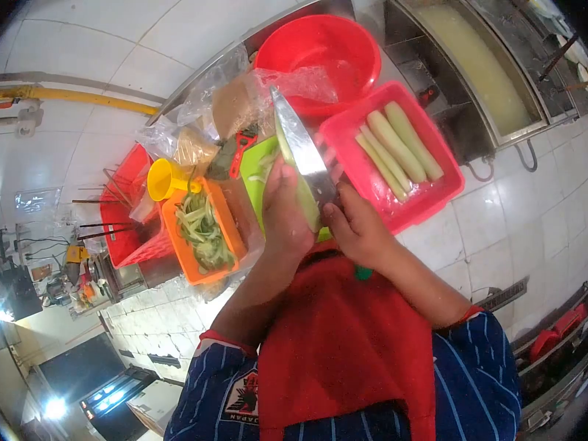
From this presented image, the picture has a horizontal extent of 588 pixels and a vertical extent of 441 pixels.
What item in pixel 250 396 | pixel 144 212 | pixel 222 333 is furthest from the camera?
pixel 144 212

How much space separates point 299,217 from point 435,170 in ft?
1.296

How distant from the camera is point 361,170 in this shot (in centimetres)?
54.0

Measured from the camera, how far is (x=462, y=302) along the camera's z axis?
275 mm

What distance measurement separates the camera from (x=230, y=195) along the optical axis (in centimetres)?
69.4

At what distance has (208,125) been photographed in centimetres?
64.2

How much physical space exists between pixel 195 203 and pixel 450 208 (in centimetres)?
137.8

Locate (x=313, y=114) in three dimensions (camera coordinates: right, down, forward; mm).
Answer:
(54, -291, 569)

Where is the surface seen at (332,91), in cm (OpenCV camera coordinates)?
(10.5, -35.4, 54.0)

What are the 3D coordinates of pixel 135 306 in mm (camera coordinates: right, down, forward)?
(-2523, 1338, 2740)

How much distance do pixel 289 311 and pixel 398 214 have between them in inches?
14.29

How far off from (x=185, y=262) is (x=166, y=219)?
160mm

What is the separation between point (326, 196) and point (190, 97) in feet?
1.745

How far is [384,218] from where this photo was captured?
0.533m

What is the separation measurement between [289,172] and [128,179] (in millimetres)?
1071

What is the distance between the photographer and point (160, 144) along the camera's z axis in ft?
1.913

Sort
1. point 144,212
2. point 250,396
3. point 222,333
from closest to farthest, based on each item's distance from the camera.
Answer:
point 250,396, point 222,333, point 144,212

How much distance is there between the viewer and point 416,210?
0.475 metres

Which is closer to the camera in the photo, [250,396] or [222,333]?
[250,396]

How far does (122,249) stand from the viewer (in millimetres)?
1010

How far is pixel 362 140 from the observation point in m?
0.525
